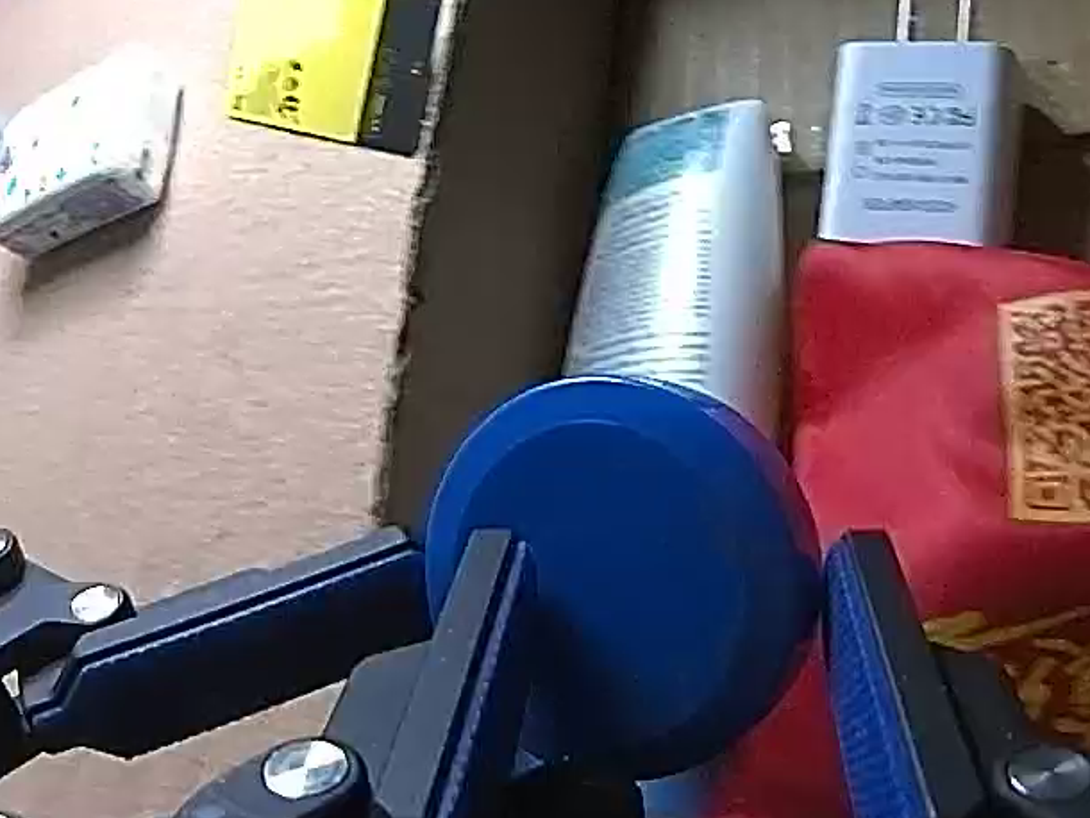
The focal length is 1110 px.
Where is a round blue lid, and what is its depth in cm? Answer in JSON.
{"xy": [663, 525], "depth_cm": 12.1}
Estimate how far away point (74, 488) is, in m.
0.301
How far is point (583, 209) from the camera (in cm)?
24.5
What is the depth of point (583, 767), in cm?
10.9
